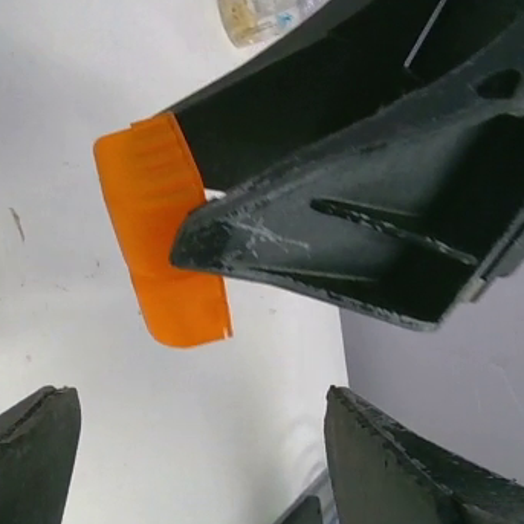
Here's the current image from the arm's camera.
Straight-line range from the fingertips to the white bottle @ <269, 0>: 0.429 m.
